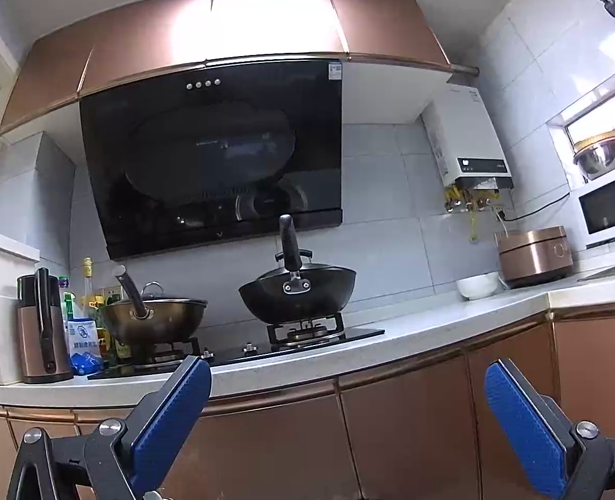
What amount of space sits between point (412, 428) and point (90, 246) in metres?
1.28

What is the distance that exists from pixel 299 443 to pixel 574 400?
0.71 m

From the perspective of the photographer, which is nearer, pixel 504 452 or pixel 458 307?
pixel 504 452

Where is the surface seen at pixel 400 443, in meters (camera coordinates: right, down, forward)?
(0.179, 0.394, 0.553)

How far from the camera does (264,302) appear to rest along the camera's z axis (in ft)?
2.58

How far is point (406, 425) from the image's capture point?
0.56m

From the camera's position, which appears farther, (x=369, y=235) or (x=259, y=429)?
(x=369, y=235)

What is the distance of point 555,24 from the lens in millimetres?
842

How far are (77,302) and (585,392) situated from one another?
56.37 inches

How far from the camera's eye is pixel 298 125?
985 mm

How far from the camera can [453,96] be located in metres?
1.29

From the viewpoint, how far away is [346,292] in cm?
80.8

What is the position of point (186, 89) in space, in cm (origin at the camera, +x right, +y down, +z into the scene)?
(-38.5, -49.0, 85.9)

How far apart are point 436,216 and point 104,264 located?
1.39 m

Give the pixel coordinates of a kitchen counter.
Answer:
(393, 332)

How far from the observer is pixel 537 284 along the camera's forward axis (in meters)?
1.02

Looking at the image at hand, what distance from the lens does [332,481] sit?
0.52 m
